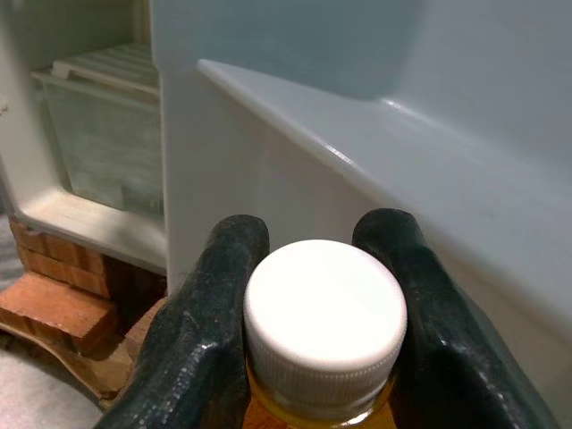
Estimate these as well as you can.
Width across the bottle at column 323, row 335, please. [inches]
About 1.1 in.
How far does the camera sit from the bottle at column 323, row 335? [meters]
About 0.057 m.
